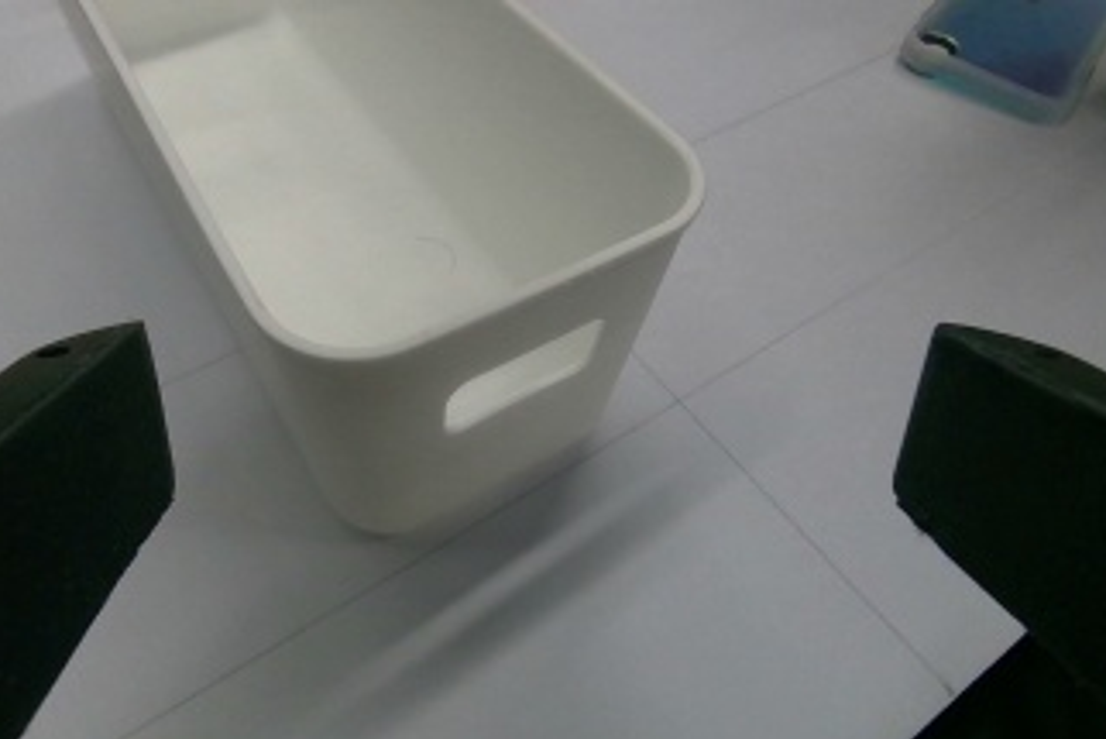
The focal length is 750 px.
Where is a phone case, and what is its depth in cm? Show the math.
Pixel: (1001, 49)
Endpoints: (905, 61), (1093, 61)
Size in pixels = 1093 − 905 = 188 px
True size ≈ 8.9 cm
Distance from the camera = focal length × true size / size in pixels = 750 × 8.9 / 188 = 35.5 cm
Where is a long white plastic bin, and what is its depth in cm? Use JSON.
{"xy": [437, 204], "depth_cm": 27.5}
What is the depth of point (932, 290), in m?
0.268
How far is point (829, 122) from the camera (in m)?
0.317
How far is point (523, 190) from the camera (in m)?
0.220
